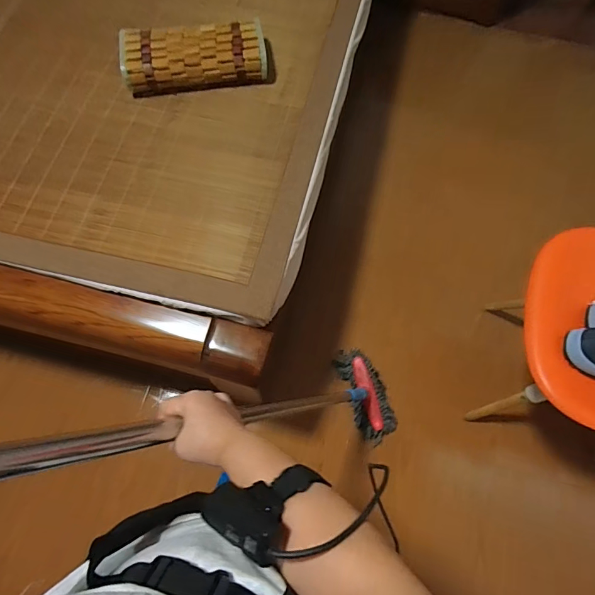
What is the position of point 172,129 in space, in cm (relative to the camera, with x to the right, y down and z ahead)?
(-28.8, -38.8, 96.0)

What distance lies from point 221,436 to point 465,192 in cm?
151.6

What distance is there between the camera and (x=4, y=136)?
958mm

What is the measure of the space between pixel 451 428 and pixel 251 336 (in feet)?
2.378

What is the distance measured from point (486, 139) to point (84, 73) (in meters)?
1.513

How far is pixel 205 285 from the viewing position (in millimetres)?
841

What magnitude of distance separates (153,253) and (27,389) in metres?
0.776

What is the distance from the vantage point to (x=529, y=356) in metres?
0.867

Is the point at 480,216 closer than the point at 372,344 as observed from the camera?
No

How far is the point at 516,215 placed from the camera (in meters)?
1.546

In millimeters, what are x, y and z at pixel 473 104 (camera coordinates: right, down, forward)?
(769, -840, 1812)

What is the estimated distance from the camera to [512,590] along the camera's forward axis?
1085 millimetres

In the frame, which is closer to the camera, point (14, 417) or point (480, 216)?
point (14, 417)

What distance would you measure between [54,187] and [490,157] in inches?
62.40

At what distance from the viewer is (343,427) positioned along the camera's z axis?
1.196 meters

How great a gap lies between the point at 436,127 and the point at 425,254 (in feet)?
2.380

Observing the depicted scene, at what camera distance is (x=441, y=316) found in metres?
1.290

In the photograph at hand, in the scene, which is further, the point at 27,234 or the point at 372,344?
the point at 372,344

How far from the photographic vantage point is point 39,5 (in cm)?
111.5

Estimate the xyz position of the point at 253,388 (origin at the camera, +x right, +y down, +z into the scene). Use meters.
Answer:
(-0.089, 0.186, 0.851)

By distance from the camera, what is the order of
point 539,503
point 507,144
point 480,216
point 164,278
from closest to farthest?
point 164,278, point 539,503, point 480,216, point 507,144

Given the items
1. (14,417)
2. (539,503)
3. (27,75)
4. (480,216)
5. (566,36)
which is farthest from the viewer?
(566,36)

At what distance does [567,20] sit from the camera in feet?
6.184
